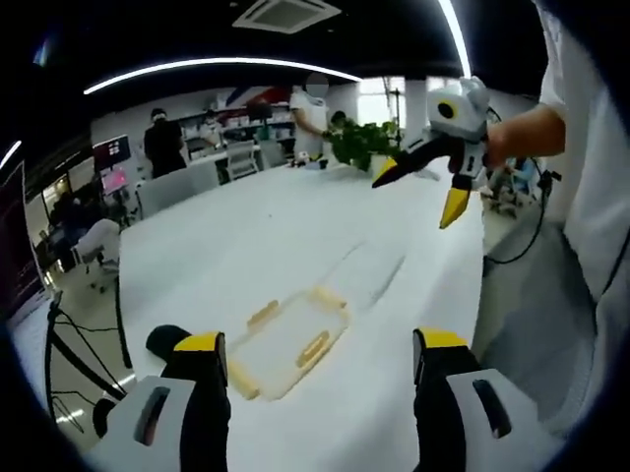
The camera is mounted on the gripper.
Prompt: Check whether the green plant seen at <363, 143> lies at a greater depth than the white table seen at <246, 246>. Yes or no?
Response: Yes

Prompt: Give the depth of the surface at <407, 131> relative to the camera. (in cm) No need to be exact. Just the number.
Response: 440

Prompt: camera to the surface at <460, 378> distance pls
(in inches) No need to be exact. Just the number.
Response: 2

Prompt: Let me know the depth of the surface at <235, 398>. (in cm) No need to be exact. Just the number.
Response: 19

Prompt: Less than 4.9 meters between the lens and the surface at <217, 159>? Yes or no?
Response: Yes

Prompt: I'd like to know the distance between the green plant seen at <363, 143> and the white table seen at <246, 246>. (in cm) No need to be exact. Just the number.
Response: 64

